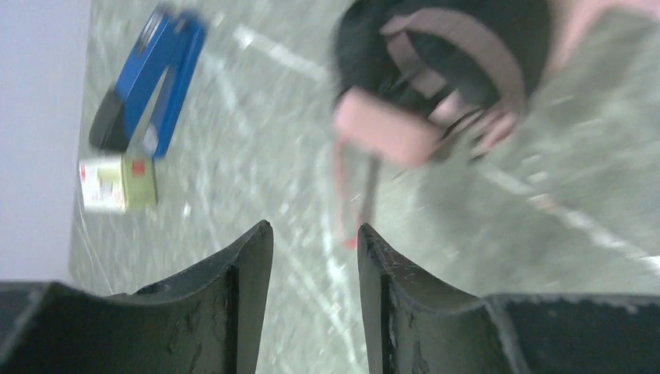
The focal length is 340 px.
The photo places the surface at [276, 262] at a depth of 271 millimeters.
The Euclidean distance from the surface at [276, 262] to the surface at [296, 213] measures 49 millimeters.
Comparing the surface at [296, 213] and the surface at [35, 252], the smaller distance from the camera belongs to the surface at [296, 213].
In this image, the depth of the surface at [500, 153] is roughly 166 millimeters.
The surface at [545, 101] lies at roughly 153 millimeters from the camera.
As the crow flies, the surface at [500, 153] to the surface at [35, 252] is 677 millimeters.
